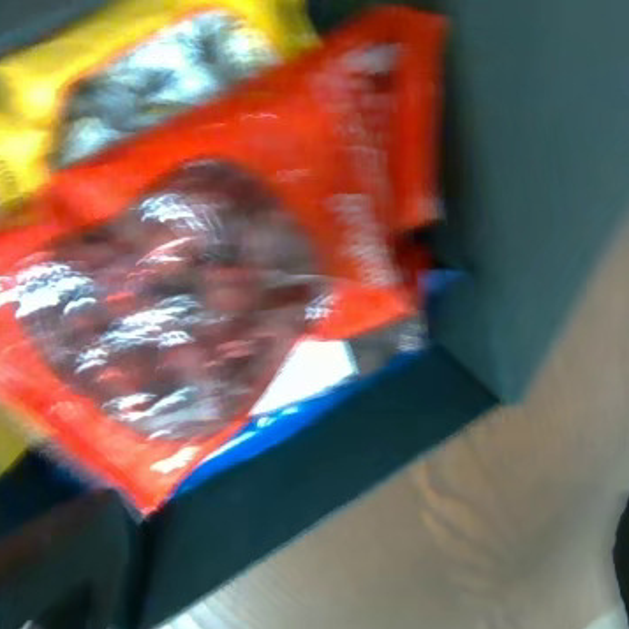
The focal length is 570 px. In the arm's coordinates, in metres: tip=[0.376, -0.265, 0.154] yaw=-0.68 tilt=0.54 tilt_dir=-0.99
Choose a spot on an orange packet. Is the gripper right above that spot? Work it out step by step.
Orange packet: pixel (203, 302)
Spot straight below the gripper: (220, 299)
Offset right in the image ≈ -0.004 m
Offset up in the image ≈ 0.000 m
Image right, in the arm's axes = (cos(yaw), sin(yaw)) = (cos(-0.68), sin(-0.68)) = (0.778, -0.629)
Image up, in the arm's axes = (-sin(yaw), cos(yaw)) = (0.629, 0.778)
Move = offset right * image right + offset up * image up = -0.004 * (0.778, -0.629) + 0.000 * (0.629, 0.778) = (-0.003, 0.003) m
Target = tip + move = (0.376, -0.265) + (-0.003, 0.003) = (0.373, -0.262) m
Distance to move = sqrt((-0.003)^2 + 0.003^2) = 0.004 m
Lined up (within 0.02 m)? 0.004 < 0.02, so yes
